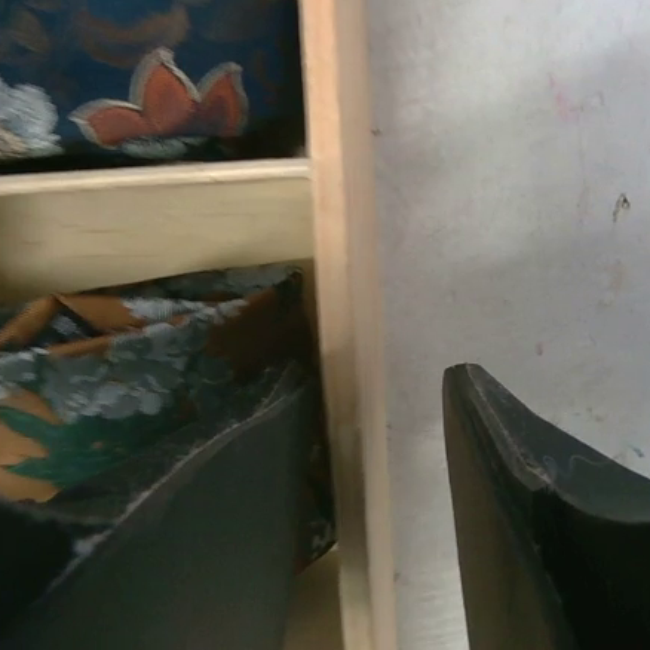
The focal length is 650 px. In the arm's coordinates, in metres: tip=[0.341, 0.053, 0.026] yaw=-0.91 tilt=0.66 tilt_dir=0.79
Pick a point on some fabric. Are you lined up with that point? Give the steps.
Fabric: pixel (2, 55)
Spot straight below the gripper: (375, 371)
Offset right in the picture ≈ -0.057 m
Offset up in the picture ≈ 0.066 m
Picture right, in the arm's axes = (cos(yaw), sin(yaw)) = (cos(-0.91), sin(-0.91)) = (0.614, -0.790)
Picture up, in the arm's axes = (-sin(yaw), cos(yaw)) = (0.790, 0.614)
Move = offset right × picture right + offset up × picture up = -0.057 × (0.614, -0.790) + 0.066 × (0.790, 0.614) = (0.017, 0.086) m
New position = tip + move = (0.341, 0.053) + (0.017, 0.086) = (0.358, 0.139) m
Distance to move = √(0.017² + 0.086²) = 0.088 m
Lined up (within 0.02 m)? 0.088 ≥ 0.02, so no
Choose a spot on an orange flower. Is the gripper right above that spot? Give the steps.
Orange flower: pixel (177, 107)
Spot straight below the gripper: (375, 371)
Offset right in the picture ≈ -0.031 m
Offset up in the picture ≈ 0.057 m
Picture right, in the arm's axes = (cos(yaw), sin(yaw)) = (cos(-0.91), sin(-0.91)) = (0.614, -0.790)
Picture up, in the arm's axes = (-sin(yaw), cos(yaw)) = (0.790, 0.614)
Move = offset right × picture right + offset up × picture up = -0.031 × (0.614, -0.790) + 0.057 × (0.790, 0.614) = (0.026, 0.059) m
New position = tip + move = (0.341, 0.053) + (0.026, 0.059) = (0.367, 0.112) m
Distance to move = √(0.026² + 0.059²) = 0.064 m
Lined up (within 0.02 m)? 0.064 ≥ 0.02, so no
